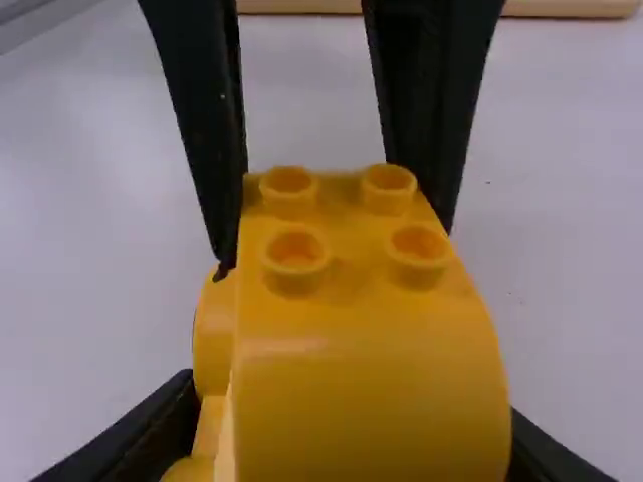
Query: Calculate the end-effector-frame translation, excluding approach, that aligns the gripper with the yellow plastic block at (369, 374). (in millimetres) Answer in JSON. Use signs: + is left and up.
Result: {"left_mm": -6, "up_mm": 34}
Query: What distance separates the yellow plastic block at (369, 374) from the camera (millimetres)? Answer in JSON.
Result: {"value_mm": 53}
